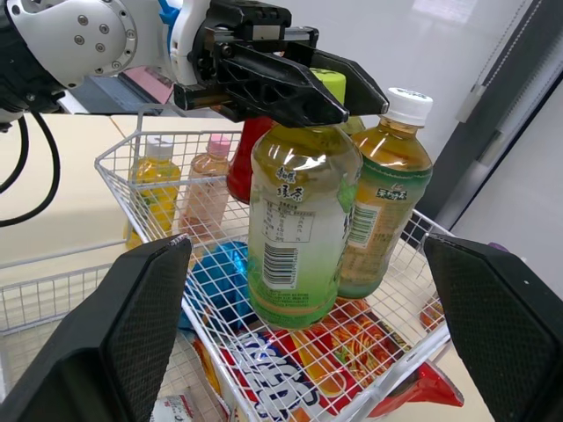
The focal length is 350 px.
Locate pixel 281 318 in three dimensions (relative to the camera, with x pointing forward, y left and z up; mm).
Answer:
(217, 1, -67)

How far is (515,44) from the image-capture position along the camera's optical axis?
621mm

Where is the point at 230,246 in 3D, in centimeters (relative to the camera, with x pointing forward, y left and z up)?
(33.7, 5.0, -3.4)

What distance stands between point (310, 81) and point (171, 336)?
0.108 meters

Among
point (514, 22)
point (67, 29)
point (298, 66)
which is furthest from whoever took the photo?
point (514, 22)

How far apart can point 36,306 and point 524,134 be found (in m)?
0.800

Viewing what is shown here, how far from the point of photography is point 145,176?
1.233 ft

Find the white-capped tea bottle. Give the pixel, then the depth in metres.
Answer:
(388, 201), 0.225 metres

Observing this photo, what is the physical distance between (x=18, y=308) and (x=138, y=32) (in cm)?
28.2

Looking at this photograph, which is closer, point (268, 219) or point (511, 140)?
point (268, 219)

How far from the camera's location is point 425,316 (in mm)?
491

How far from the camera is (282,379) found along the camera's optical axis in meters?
0.267

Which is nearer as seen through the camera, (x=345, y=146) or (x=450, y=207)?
(x=345, y=146)

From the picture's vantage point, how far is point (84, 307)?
6.2 cm

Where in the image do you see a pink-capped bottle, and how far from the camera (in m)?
[208,189], 0.426 m

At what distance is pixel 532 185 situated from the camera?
641 millimetres

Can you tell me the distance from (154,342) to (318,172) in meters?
0.114

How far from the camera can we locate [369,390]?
20.8 centimetres

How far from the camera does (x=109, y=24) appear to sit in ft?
0.699
